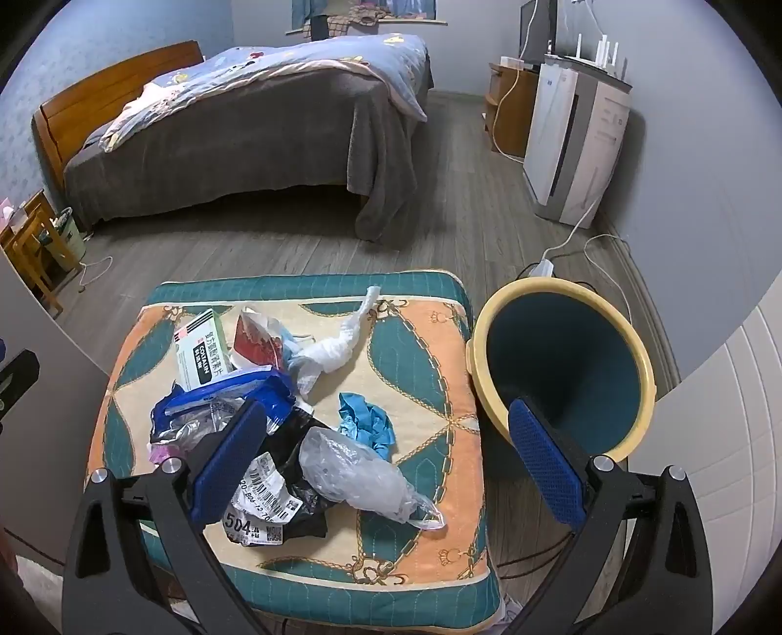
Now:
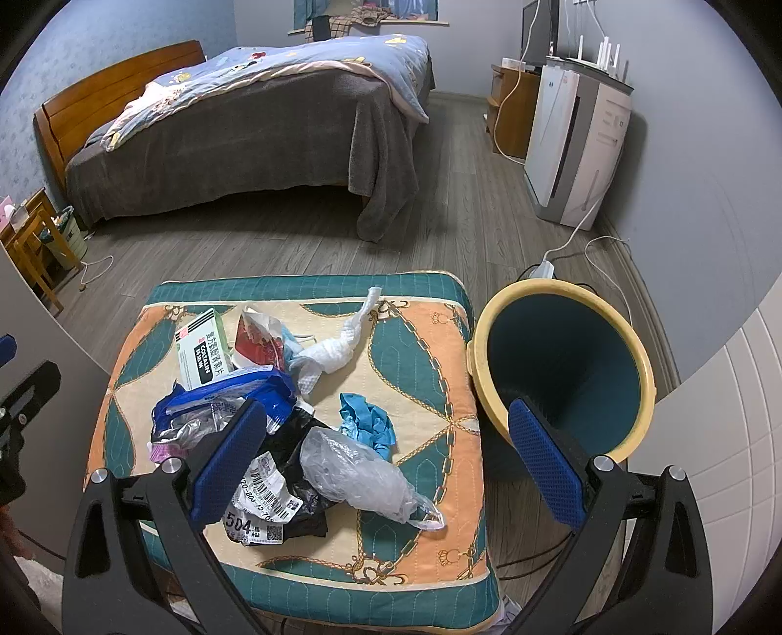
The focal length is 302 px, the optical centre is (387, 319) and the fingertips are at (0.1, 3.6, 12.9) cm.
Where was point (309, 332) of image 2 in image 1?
[307, 332]
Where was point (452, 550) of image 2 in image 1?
[453, 550]
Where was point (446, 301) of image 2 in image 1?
[445, 300]
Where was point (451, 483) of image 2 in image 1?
[451, 483]
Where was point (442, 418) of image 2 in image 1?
[441, 417]
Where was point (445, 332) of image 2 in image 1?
[444, 331]
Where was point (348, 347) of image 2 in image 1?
[347, 347]
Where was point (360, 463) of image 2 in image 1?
[359, 463]
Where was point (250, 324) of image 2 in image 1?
[249, 324]
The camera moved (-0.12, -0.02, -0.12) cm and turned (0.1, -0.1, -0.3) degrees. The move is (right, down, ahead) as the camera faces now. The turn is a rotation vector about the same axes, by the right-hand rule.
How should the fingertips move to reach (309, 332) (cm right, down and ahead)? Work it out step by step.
Match in image 1: (307, 332)
Lens distortion: small
Corrected for the turn = (307, 332) rotated by (-0.1, 0.1, 0.3) degrees = (307, 332)
Parallax in x = 307 - 309 = -2 px, too small to triangulate
Depth by eye ≈ 36.0 cm
Right of the camera ≈ -9.6 cm
Down from the camera ≈ 1.6 cm
From the fingertips = (right, down, depth) - fingertips = (-9.6, 1.6, 36.0) - (0.1, 3.6, 12.9) = (-9.7, -2.0, 23.1) cm
Between the fingers? no
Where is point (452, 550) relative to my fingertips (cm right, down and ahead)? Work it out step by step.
Match in image 1: (453, 550)
Lens distortion: too large to triangulate
Depth by eye ≈ 20.2 cm
Right of the camera ≈ 5.7 cm
Down from the camera ≈ 20.3 cm
From the fingertips = (right, down, depth) - fingertips = (5.7, 20.3, 20.2) - (0.1, 3.6, 12.9) = (5.6, 16.7, 7.3) cm
Between the fingers? no
